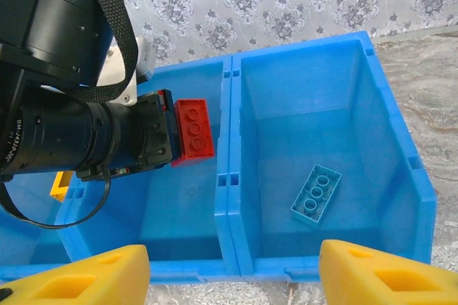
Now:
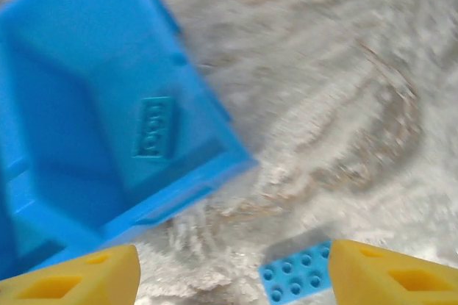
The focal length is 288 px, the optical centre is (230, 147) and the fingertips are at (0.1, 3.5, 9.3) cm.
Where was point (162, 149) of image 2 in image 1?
[319, 216]
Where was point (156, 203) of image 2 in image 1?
[310, 264]
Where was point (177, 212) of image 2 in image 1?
[310, 280]
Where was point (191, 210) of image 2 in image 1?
[320, 284]
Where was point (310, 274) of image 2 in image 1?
out of view
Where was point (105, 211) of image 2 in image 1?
[255, 245]
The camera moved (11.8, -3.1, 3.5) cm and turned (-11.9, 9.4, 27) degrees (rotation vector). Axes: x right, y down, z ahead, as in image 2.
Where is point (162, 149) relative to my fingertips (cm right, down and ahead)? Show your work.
Same point in image 1: (319, 216)
Lens distortion: small
Without the rotation = (319, 216) rotated by (11.9, -9.4, -27) degrees = (277, 121)
Parallax in x = 277 - 162 = 115 px
Pixels from centre = 277 - 230 = 47 px
Depth = (focal length * move right - pixels from centre * move ahead) / parallax = (288 * 11.8 - 47 * 3.5) / 115 = (3398.4 - 164.5) / 115 = 3233.9 / 115 = 28.1 cm
Right of the camera = (x - centre x) * depth / focal length = (162 - 230) * 28.1 / 288 = -6.6 cm
Down from the camera = (y - centre y) * depth / focal length = (149 - 147) * 28.1 / 288 = 0.2 cm
From the fingertips = (right, down, depth) - fingertips = (-6.6, 0.2, 28.1) - (0.1, 3.5, 9.3) = (-6.7, -3.3, 18.8) cm
Is that point where the fingertips would close? no
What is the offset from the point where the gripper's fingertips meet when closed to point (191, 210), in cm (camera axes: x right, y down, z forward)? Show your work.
Same point in image 1: (320, 284)
Lens distortion: small
Without the rotation = (320, 284) rotated by (11.9, -9.4, -27) degrees = (302, 175)
Parallax in x = 302 - 191 = 111 px
Pixels from centre = 302 - 230 = 72 px
Depth = (focal length * move right - pixels from centre * move ahead) / parallax = (288 * 11.8 - 72 * 3.5) / 111 = (3398.4 - 252) / 111 = 3146.4 / 111 = 28.3 cm
Right of the camera = (x - centre x) * depth / focal length = (191 - 230) * 28.3 / 288 = -3.8 cm
Down from the camera = (y - centre y) * depth / focal length = (210 - 147) * 28.3 / 288 = 6.2 cm
From the fingertips = (right, down, depth) - fingertips = (-3.8, 6.2, 28.3) - (0.1, 3.5, 9.3) = (-3.9, 2.7, 19.0) cm
Is that point where the fingertips would close? no
